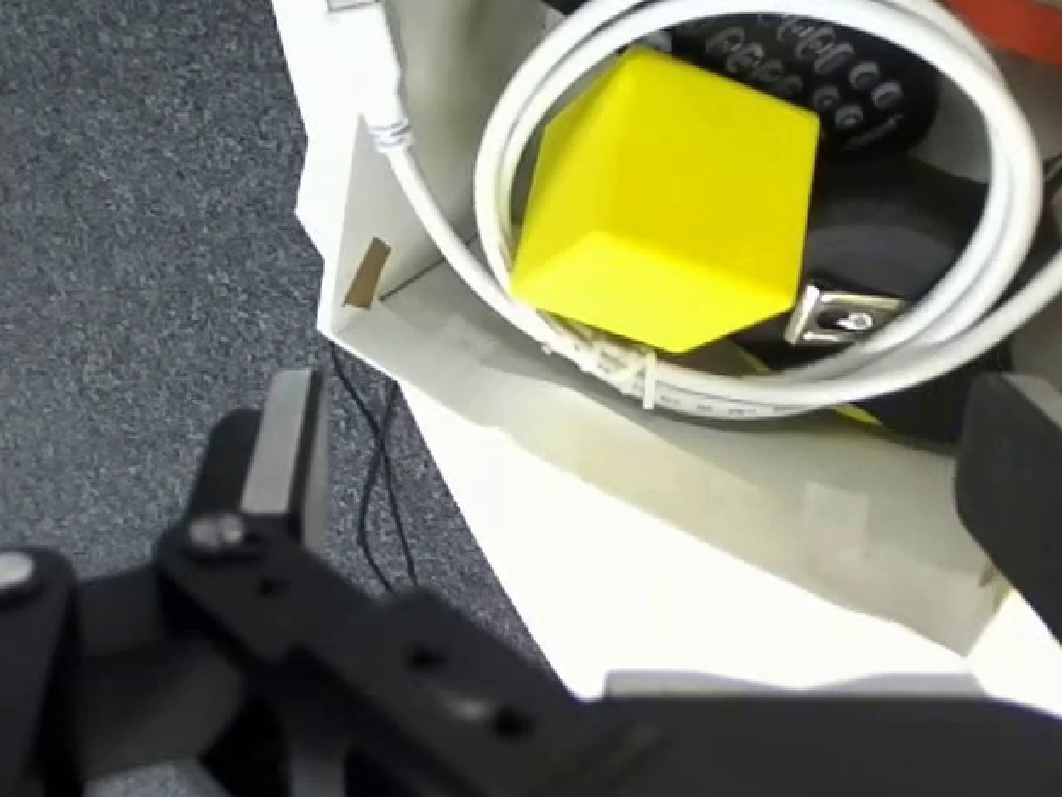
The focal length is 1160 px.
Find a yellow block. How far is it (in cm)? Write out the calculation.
Position in the image: (657, 258)
Edge pixels: (536, 161), (800, 247)
Size in the image = sqrt((800 - 536)^2 + (247 - 161)^2) = 278 px
Physical size: about 6.3 cm
Distance = focal length * physical size / size in the image = 1160 * 6.3 / 278 = 26.3 cm
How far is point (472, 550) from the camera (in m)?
1.526
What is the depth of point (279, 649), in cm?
9.6
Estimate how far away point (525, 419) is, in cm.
30.1
